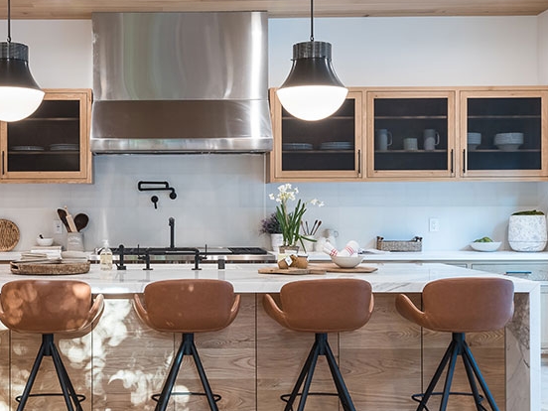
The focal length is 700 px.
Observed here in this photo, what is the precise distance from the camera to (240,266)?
3820 mm

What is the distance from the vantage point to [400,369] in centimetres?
331

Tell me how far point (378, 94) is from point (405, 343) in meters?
2.35

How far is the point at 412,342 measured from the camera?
10.9ft

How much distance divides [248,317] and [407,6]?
2974 mm

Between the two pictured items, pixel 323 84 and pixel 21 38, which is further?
pixel 21 38

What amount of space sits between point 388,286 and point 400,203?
257 cm

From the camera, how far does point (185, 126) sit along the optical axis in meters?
4.81

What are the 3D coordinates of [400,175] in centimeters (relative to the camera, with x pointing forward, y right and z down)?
(519, 90, -22)

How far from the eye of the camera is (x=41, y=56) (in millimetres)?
5160

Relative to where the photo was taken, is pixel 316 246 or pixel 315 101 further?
pixel 316 246

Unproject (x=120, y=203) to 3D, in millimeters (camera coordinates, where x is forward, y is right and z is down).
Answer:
(5300, -1171, -19)

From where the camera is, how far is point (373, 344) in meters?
3.29

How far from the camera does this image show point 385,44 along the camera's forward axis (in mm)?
5495

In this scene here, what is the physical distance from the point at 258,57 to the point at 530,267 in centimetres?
239

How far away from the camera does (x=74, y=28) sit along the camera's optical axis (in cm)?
518

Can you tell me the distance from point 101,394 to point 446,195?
3.36 meters

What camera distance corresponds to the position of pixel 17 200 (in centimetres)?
520

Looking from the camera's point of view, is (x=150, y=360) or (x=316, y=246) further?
(x=316, y=246)

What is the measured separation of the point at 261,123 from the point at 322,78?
194cm

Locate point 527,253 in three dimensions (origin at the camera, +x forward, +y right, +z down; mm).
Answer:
(5156, 1764, 338)
